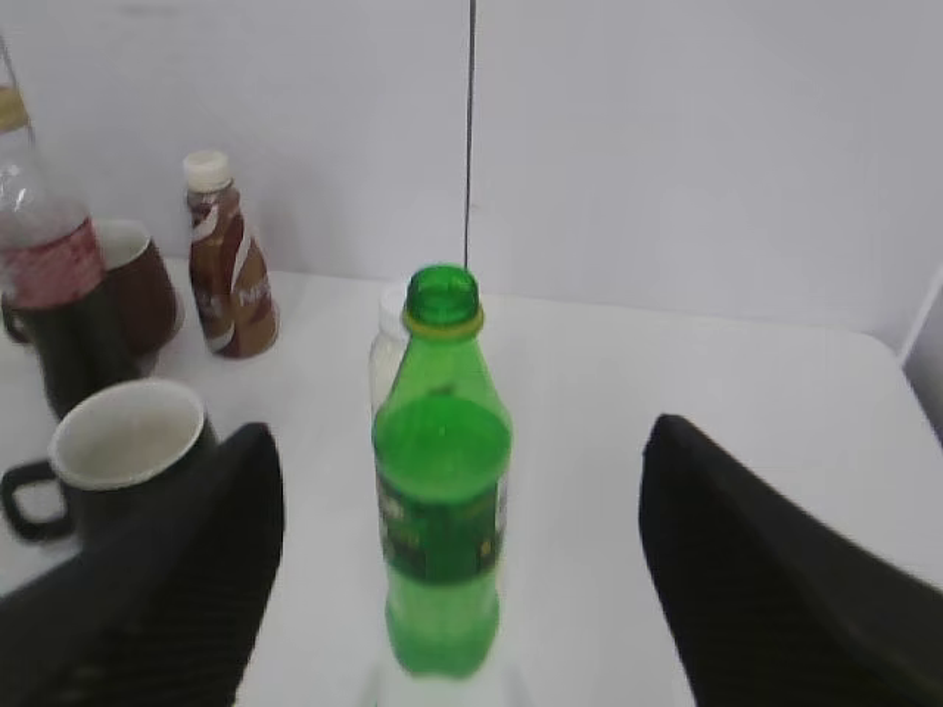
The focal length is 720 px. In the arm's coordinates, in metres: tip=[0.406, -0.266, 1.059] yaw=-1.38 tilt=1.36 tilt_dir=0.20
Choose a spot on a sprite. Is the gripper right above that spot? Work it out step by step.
Sprite: pixel (438, 503)
Going straight down, the gripper lands: below the image
Offset right in the image ≈ -0.011 m
Offset up in the image ≈ 0.105 m
Image right, in the arm's axes = (cos(yaw), sin(yaw)) = (cos(-1.38), sin(-1.38)) = (0.190, -0.982)
Image up, in the arm's axes = (-sin(yaw), cos(yaw)) = (0.982, 0.190)
Move = offset right × image right + offset up × image up = -0.011 × (0.190, -0.982) + 0.105 × (0.982, 0.190) = (0.101, 0.031) m
Goal = tip + move = (0.406, -0.266) + (0.101, 0.031) = (0.507, -0.235) m
Length of the move = √(0.101² + 0.031²) = 0.106 m
Lined up (within 0.02 m)? 0.106 ≥ 0.02, so no
